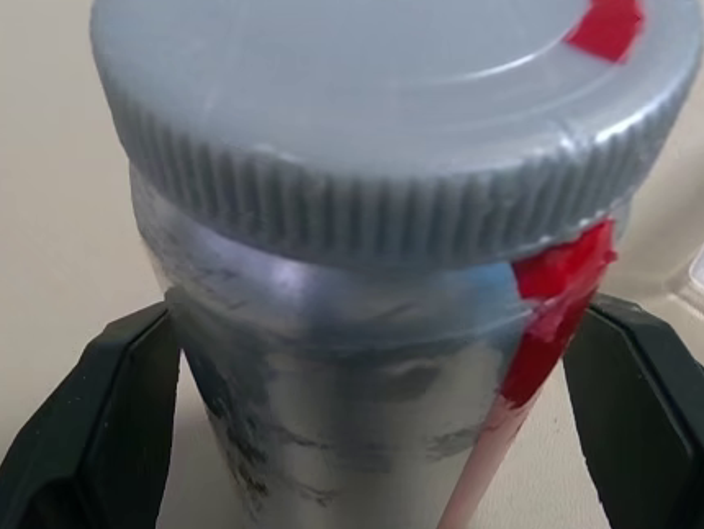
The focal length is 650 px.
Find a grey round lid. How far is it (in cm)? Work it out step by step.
Location: (398, 81)
Edges: (102, 81), (690, 81)
Apparent span = 690 - 102 = 588 px
Actual span ≈ 4.2 cm
Distance = focal length · actual span / apparent span = 650 · 4.2 / 588 = 4.6 cm
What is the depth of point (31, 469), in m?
0.07
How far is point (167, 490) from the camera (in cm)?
13.8
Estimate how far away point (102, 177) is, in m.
0.19
